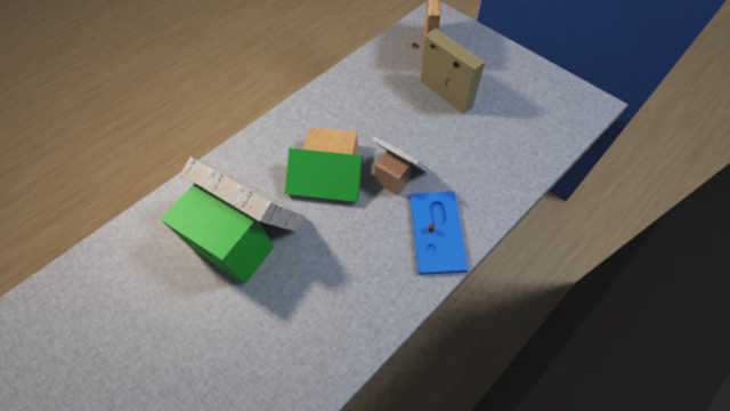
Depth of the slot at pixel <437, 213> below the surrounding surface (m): 0.007
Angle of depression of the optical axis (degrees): 61
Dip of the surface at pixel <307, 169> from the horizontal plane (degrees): 33
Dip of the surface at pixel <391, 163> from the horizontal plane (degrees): 0
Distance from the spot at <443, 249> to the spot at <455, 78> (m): 0.353
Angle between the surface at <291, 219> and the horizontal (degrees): 90
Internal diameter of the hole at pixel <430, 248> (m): 0.017
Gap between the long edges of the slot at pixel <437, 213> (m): 0.028
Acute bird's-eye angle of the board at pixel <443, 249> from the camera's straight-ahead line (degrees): 2
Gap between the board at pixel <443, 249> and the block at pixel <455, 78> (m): 0.201
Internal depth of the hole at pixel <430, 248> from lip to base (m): 0.005
